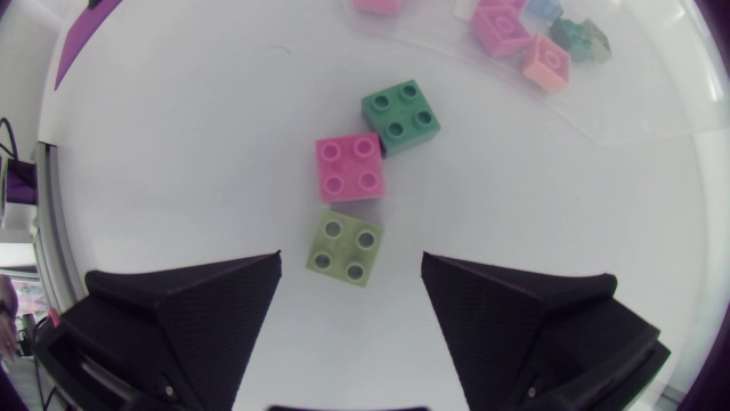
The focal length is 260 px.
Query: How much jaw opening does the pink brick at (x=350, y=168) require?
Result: 3.1 cm
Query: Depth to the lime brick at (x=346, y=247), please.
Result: 12.1 cm
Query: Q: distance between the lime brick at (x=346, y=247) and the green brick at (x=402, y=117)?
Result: 7.0 cm
